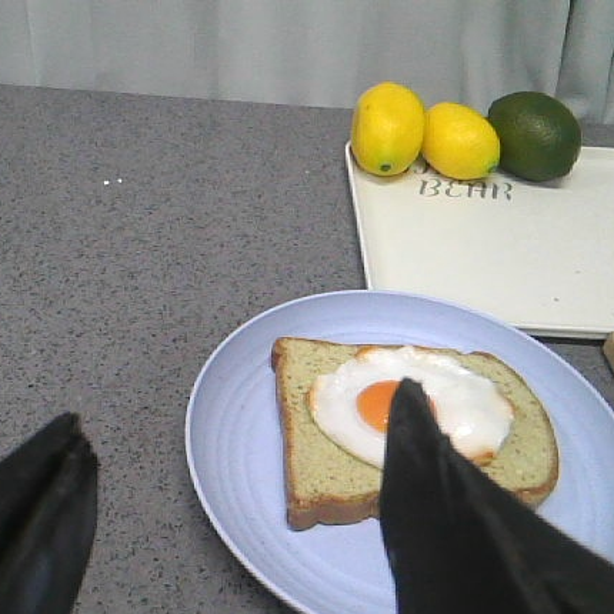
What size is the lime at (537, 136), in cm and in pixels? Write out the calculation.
True size ≈ 7.7 cm
Edges: (526, 91), (548, 178)
Size in the image = √((548 − 526)² + (178 − 91)²) = 90 px
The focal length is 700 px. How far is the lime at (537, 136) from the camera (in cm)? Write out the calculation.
Distance from the camera = focal length × true size ÷ size in the image = 700 × 7.7 ÷ 90 = 59.9 cm
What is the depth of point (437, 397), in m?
0.368
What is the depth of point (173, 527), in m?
0.338
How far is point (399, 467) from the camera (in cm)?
11.4
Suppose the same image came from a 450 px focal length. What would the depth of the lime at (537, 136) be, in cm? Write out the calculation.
Distance from the camera = focal length × true size ÷ size in the image = 450 × 7.7 ÷ 90 = 38.5 cm
